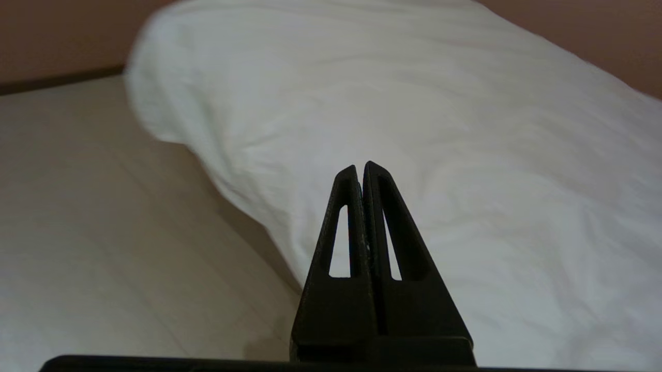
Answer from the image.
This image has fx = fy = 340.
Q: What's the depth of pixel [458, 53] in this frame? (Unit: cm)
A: 93.9 cm.
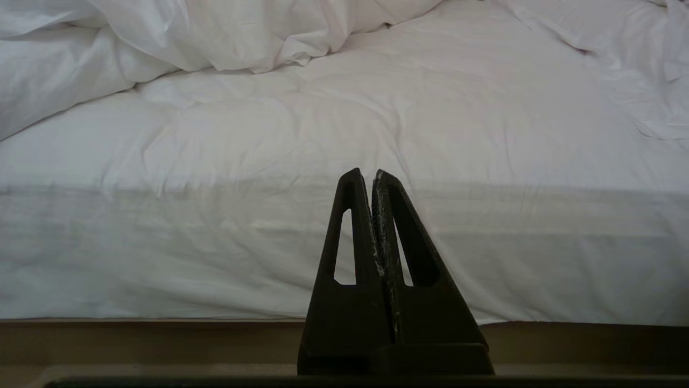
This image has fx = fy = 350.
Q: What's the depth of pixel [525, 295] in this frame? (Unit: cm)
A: 45.2 cm.
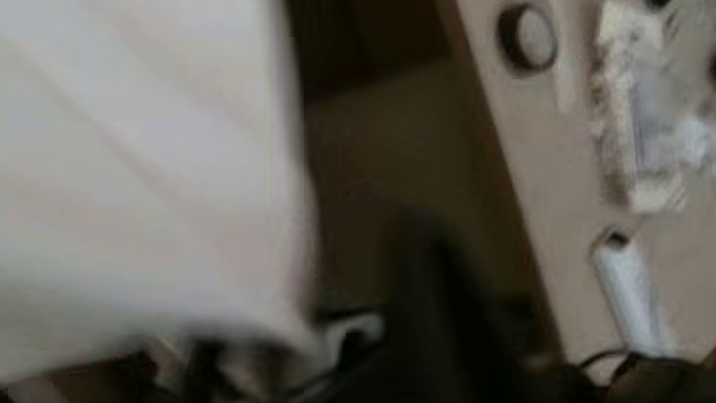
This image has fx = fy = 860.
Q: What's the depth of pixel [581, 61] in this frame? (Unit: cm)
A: 83.1 cm.
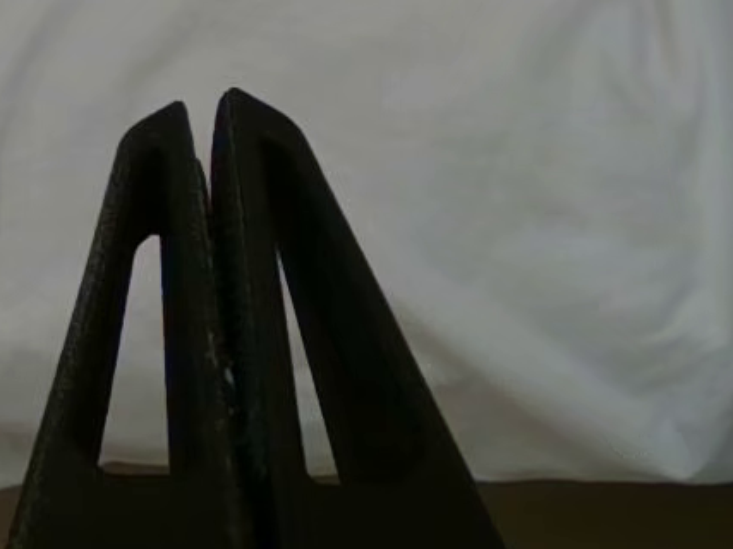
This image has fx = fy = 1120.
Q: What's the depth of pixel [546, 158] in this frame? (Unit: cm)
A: 40.2 cm.
